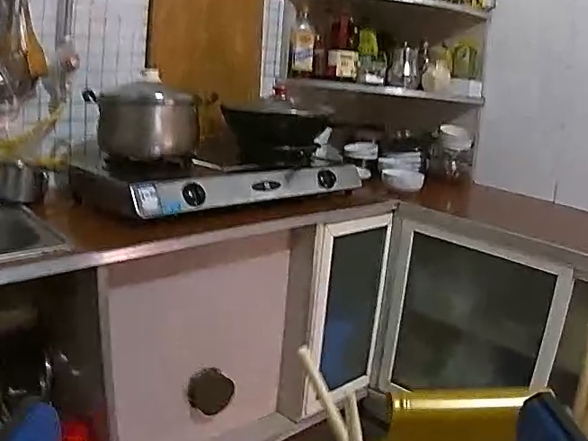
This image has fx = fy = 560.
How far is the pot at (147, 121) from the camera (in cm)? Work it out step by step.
Actual size ≈ 24.7 cm
Edges: (97, 137), (198, 102)
Apparent size = √((198 - 97)² + (137 - 102)²) = 107 px
Depth = focal length · actual size / apparent size = 560 · 24.7 / 107 = 129.3 cm
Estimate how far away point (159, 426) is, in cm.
125.5
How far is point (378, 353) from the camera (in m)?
1.713
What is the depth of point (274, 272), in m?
1.399
